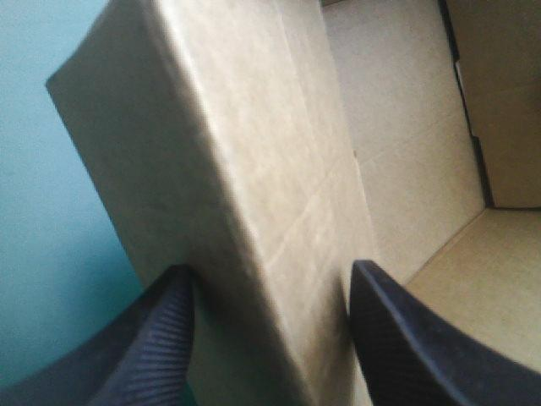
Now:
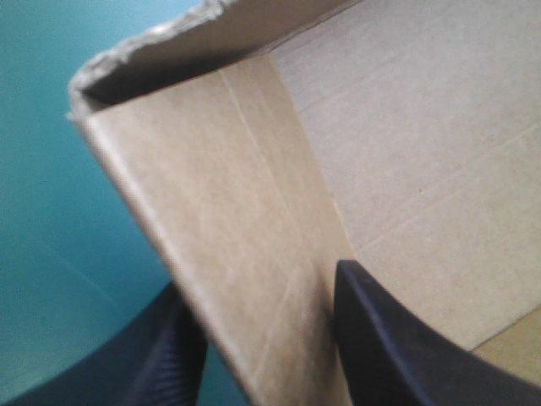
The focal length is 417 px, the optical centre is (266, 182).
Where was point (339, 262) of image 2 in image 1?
on the gripper
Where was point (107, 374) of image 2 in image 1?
on the gripper
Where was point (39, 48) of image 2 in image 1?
out of view
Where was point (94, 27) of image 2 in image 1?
out of view
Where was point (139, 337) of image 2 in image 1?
on the gripper
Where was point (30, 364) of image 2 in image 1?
out of view
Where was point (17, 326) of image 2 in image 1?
out of view
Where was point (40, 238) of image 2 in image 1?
out of view
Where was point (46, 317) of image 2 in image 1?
out of view
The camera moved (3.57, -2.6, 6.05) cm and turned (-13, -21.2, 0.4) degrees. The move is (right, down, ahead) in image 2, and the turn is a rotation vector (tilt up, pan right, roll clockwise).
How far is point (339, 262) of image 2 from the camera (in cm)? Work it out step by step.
In image 1: it moves with the camera, so can't triangulate
Estimated depth: about 11.4 cm
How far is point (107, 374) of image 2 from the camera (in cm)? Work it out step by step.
In image 1: it moves with the camera, so can't triangulate
Estimated depth: about 6.8 cm
